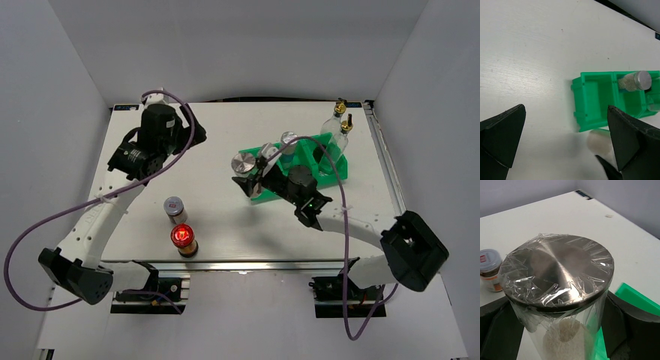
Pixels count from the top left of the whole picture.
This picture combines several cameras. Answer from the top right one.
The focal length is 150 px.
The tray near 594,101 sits 52.2 centimeters from the camera.
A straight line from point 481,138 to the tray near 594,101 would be 46.4 centimeters long.
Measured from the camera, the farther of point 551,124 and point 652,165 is point 551,124.
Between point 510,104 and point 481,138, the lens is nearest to point 481,138.
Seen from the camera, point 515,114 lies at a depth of 12.2 centimeters.
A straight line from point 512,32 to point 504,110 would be 23.0 centimeters long.
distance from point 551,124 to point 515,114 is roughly 34.2 centimeters
